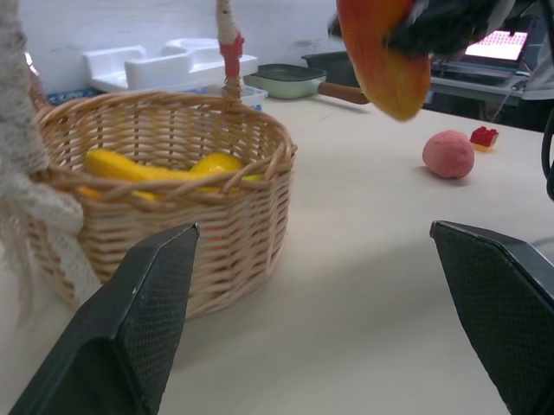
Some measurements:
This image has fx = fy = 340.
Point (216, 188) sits 17 centimeters from the camera.
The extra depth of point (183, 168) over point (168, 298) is 27 centimeters.
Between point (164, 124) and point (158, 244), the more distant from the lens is point (164, 124).
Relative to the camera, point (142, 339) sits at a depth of 6 centimeters.
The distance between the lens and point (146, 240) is 8 centimeters.
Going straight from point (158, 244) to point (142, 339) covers 2 centimeters.
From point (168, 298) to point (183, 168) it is 29 centimeters.
